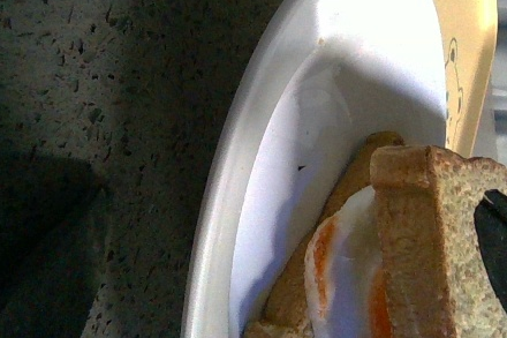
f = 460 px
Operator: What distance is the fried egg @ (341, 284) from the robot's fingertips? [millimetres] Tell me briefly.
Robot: About 65 mm straight-line.
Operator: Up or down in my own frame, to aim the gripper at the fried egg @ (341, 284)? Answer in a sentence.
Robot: Move the gripper down.
